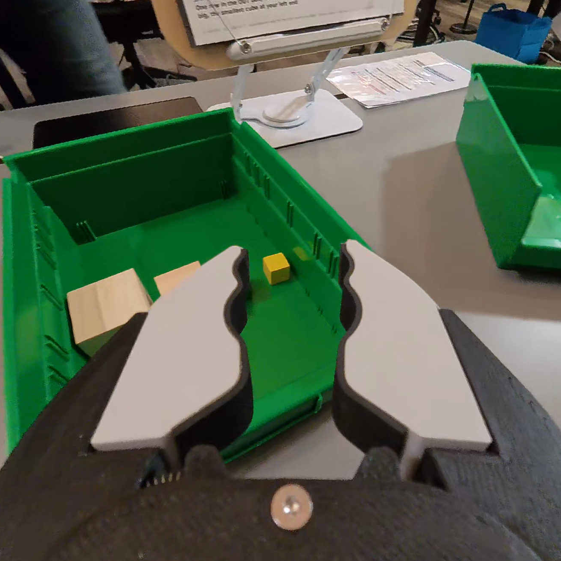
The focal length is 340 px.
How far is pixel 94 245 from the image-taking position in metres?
0.380

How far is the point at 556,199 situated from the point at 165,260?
47.2 centimetres

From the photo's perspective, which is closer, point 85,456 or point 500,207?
point 85,456

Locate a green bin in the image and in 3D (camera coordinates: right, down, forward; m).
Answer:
(21, 262), at (-0.175, -0.013, 0.243)

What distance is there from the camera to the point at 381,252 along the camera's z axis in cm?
36.7

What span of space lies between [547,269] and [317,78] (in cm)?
43.9

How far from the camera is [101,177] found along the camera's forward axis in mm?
347

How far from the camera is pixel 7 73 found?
1659 millimetres

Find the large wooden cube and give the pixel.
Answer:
(105, 311)

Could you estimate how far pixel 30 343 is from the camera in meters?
0.206

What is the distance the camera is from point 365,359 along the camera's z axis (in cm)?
7.7

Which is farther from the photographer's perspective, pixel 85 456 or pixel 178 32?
pixel 178 32

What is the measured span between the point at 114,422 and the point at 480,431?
0.069 metres

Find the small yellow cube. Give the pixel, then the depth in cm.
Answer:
(276, 268), 32.5 cm

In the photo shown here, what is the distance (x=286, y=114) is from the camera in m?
0.546

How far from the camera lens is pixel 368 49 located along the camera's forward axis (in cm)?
267.6

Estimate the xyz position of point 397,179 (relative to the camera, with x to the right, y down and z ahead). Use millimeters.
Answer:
(159, -137, 451)

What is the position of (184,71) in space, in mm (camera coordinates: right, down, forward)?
(-693, -1540, 2522)

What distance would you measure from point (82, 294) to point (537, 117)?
1.964 ft

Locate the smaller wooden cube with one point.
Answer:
[176,275]
